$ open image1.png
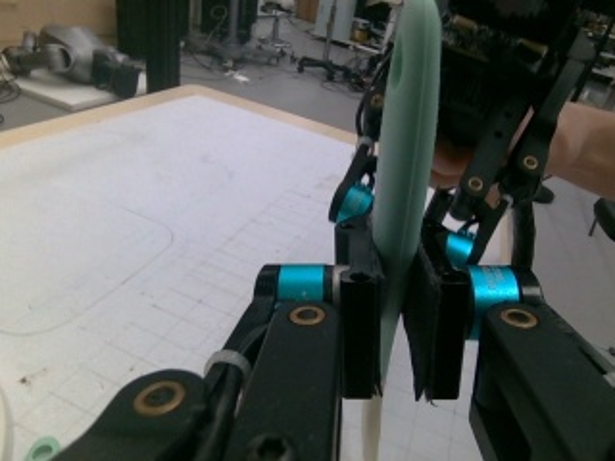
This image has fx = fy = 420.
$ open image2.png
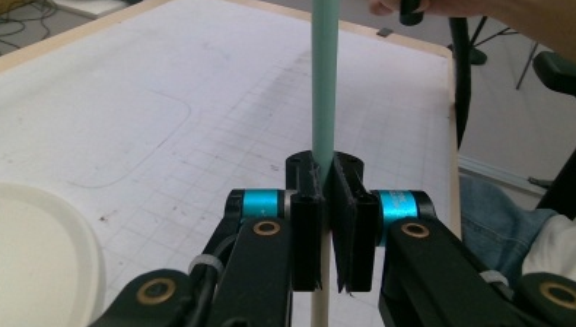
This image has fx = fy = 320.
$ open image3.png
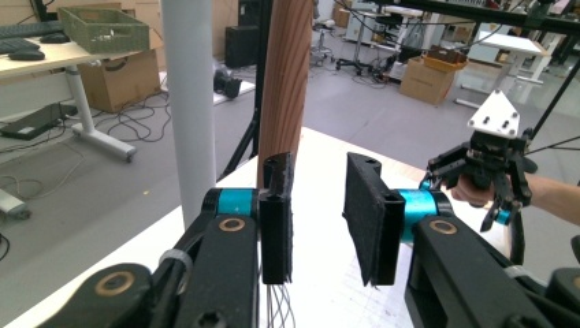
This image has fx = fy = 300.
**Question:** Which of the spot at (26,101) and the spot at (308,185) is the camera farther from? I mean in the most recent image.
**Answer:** That would be the spot at (26,101).

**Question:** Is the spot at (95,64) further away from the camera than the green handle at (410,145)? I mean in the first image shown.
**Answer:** yep

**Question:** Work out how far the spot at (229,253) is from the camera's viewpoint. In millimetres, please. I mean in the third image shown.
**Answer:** 61 mm.

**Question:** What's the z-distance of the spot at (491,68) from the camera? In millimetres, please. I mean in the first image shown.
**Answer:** The camera is 153 mm from the spot at (491,68).

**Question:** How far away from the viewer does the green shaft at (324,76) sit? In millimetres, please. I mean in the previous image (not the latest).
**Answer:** I'd say 85 mm.

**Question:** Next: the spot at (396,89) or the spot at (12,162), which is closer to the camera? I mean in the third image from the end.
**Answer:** That's the spot at (396,89).

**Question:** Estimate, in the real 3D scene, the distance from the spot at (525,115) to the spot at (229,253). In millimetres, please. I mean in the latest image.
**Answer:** Approximately 4025 mm.

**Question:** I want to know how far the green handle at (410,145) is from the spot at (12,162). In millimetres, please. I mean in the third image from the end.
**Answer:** I'd say 462 mm.

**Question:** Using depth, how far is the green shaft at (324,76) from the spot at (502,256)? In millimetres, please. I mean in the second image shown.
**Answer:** It's about 365 mm.

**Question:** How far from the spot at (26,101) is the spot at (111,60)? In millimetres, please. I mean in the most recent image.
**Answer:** Roughly 656 mm.

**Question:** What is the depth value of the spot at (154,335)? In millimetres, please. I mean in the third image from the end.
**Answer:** I'd estimate 278 mm.

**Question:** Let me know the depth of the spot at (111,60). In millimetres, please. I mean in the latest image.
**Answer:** The depth is 2003 mm.

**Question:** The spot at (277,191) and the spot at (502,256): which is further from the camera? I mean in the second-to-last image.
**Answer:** The spot at (502,256) is the more distant one.

